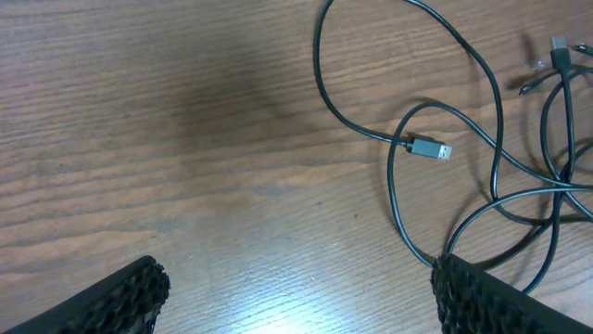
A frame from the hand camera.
The scene depth at pixel (383, 132) is 270 millimeters.
In the real scene, pixel (410, 202) and pixel (383, 132) are separated by 67 millimeters, point to point.
Comparing how far pixel (110, 127) and pixel (464, 274) are from the camera, the farther is pixel (110, 127).
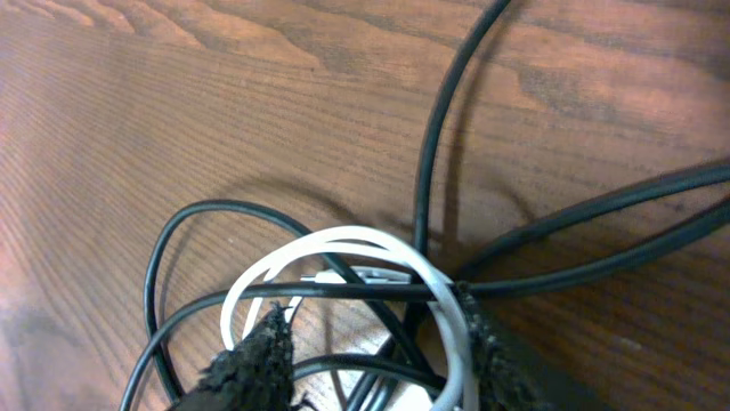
The scene depth at pixel (341, 182) is 140 millimeters.
In the real scene, pixel (242, 70) and pixel (298, 131) are separated by 52 millimeters, point to point.
Comparing how far pixel (575, 106) and pixel (298, 131) are from the camera, the farther is pixel (298, 131).
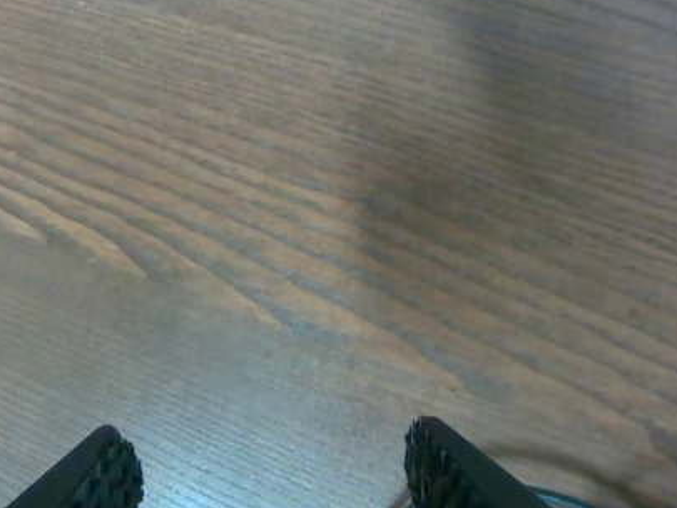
The scene depth at pixel (483, 420) is 251 millimeters.
In the real scene, pixel (493, 79) and pixel (483, 420) are separated by 164 millimeters, point to point.
